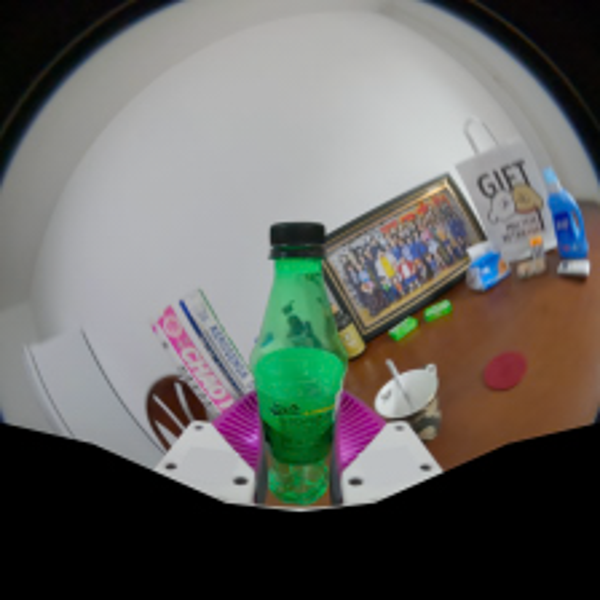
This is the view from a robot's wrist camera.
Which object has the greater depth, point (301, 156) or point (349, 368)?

point (301, 156)

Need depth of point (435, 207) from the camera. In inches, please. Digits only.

26.3

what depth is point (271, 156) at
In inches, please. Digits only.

28.5

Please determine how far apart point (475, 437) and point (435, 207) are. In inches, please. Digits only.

28.5

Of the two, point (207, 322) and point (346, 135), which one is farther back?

point (346, 135)

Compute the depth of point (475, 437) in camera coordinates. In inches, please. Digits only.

8.0

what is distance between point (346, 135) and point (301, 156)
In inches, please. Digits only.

7.9

